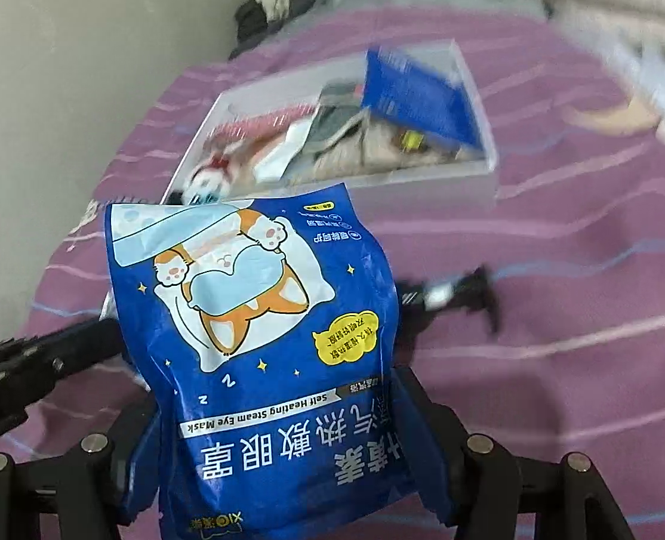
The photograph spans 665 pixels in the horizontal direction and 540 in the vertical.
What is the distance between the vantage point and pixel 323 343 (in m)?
0.107

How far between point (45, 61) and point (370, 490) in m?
0.649

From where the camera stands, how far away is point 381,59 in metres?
0.268

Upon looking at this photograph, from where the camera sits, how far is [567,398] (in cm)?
13.2

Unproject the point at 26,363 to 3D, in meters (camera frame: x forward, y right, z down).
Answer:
(0.101, -0.117, 0.037)

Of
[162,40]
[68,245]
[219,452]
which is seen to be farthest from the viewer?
[162,40]

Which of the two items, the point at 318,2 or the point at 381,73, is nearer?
the point at 381,73

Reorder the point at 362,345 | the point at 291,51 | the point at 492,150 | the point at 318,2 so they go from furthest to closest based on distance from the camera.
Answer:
the point at 318,2 → the point at 291,51 → the point at 492,150 → the point at 362,345

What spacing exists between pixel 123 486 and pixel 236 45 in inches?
39.53

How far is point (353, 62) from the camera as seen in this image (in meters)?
0.329

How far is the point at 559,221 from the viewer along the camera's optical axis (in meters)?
0.191

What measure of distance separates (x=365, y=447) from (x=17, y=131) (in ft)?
1.877

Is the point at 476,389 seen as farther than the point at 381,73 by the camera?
No

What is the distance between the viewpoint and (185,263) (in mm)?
104

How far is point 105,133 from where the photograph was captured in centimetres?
50.0

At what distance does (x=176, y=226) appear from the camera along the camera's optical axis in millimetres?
108

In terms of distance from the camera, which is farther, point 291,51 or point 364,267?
point 291,51

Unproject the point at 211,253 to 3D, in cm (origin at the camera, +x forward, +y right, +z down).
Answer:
(10.7, -3.7, -0.5)

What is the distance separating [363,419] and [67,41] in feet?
2.182

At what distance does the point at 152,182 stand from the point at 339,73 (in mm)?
225

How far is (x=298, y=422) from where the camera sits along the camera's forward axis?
97 mm

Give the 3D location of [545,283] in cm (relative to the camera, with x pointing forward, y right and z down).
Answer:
(16.8, 11.2, 0.6)

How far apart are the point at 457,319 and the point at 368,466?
0.342ft
